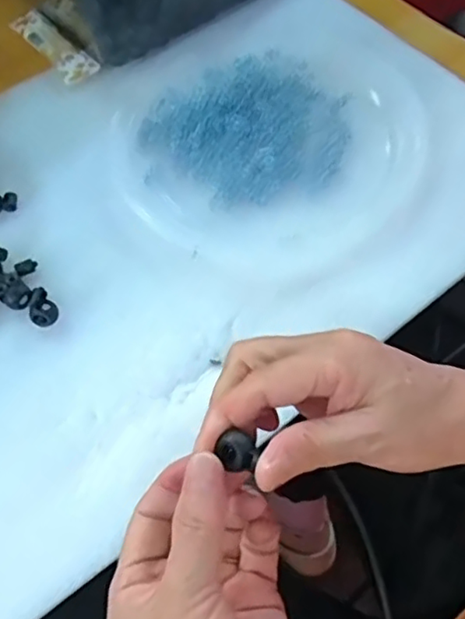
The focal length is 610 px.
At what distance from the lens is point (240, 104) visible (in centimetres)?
49.9

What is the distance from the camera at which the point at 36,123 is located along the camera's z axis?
1.672 ft

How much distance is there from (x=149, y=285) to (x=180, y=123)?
14.9 centimetres

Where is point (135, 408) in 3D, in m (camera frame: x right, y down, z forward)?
(-0.062, 0.063, 0.400)

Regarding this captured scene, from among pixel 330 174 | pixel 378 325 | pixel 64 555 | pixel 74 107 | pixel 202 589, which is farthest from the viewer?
pixel 74 107

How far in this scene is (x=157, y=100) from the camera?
1.710ft

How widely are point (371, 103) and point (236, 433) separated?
33.9 centimetres

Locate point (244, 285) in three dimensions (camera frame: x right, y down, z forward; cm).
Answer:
(0.9, -1.7, 43.4)

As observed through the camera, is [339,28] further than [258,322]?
Yes

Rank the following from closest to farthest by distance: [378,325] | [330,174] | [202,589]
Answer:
[202,589] < [378,325] < [330,174]

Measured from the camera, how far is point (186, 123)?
49.8 centimetres

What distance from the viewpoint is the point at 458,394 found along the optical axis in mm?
286

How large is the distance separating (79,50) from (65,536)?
416mm

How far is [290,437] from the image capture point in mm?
266

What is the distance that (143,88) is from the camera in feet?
1.746

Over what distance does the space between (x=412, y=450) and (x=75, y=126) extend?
0.380 meters

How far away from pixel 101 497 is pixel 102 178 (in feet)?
0.799

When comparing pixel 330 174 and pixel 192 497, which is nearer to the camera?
pixel 192 497

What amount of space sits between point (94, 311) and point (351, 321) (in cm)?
17.9

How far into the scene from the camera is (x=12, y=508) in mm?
379

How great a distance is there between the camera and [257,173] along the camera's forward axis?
1.544ft

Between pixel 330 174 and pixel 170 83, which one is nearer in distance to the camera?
pixel 330 174

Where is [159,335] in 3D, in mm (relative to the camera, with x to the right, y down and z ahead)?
(-50, 18, 421)
